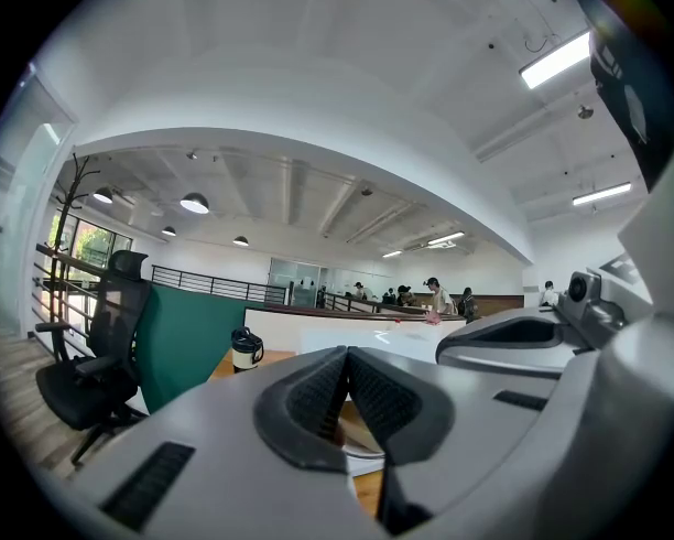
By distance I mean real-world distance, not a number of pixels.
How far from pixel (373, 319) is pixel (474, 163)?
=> 2.72 meters or so.
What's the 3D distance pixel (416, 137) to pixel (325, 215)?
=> I'd say 3.45 meters.
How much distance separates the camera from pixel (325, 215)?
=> Pixel (325, 215) sits about 4.65 meters away.
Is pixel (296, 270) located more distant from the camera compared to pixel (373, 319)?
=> Yes.
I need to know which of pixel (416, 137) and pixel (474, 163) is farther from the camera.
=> Looks like pixel (474, 163).
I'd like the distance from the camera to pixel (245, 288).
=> Close to 4.66 meters.
